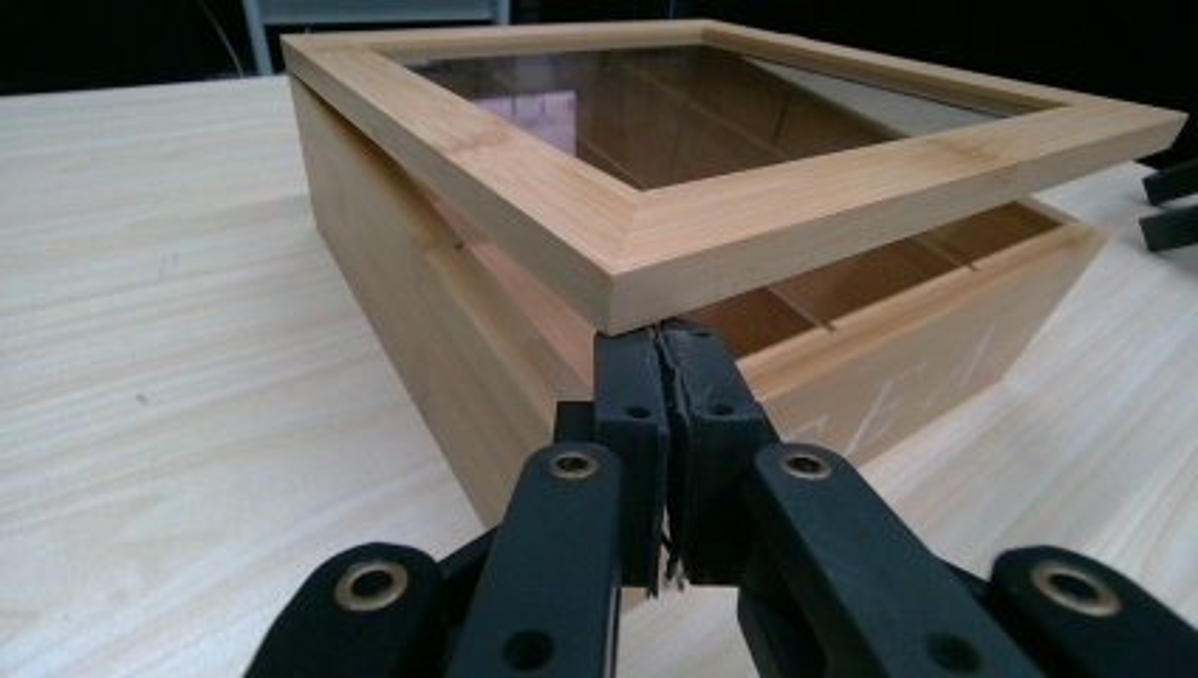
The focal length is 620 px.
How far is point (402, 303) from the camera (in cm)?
20.0
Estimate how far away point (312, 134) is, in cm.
24.6
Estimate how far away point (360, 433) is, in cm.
20.6
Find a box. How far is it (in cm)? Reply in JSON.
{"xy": [552, 230], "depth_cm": 9.7}
